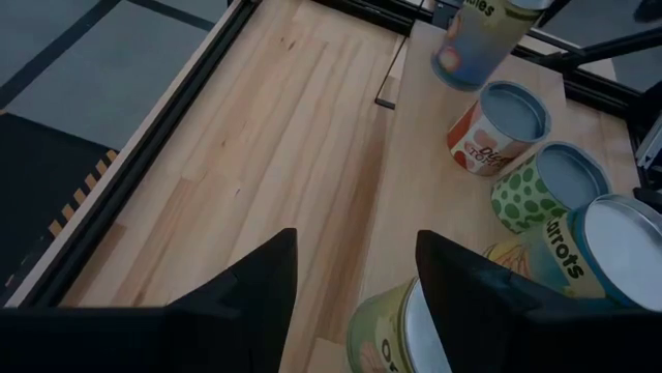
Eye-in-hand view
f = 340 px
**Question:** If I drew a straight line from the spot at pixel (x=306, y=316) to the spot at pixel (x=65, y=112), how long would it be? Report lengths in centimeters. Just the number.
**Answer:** 144.6

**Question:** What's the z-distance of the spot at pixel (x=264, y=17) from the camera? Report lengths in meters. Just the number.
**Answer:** 0.565

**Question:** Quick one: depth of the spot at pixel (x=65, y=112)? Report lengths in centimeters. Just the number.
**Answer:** 129.2

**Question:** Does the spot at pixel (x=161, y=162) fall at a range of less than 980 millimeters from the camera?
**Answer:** Yes

